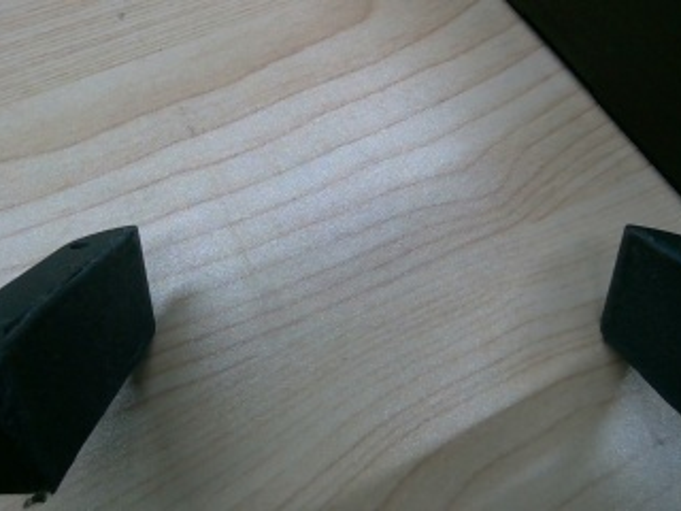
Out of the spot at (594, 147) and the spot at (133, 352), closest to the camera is the spot at (133, 352).
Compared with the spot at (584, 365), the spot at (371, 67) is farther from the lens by 2.9 cm.
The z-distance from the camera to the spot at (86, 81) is 12.0 cm.
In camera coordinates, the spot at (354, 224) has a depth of 10.5 cm.
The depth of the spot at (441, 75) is 12.2 cm.
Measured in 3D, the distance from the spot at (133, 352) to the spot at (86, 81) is 7.9 cm.
